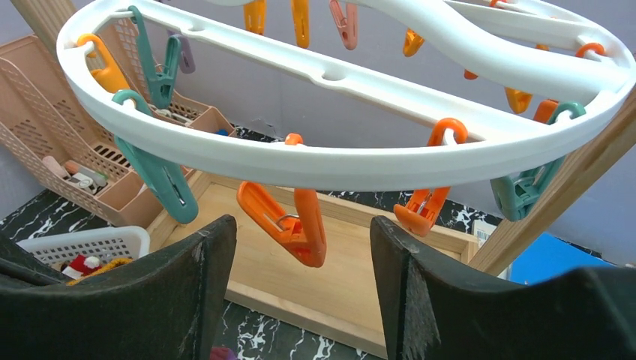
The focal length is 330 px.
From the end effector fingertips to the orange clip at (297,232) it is 0.7 centimetres.
